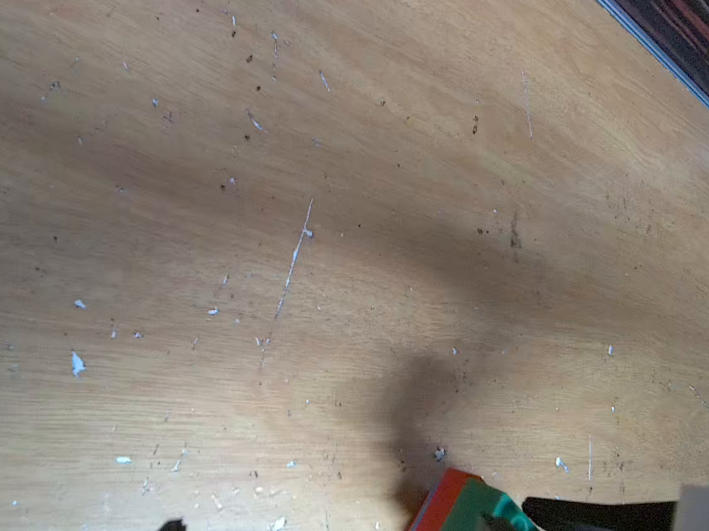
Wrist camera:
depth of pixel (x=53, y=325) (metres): 0.148
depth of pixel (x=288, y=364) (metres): 0.200
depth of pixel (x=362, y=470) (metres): 0.214
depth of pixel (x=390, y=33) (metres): 0.273
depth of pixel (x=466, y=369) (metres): 0.268
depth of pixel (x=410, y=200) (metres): 0.262
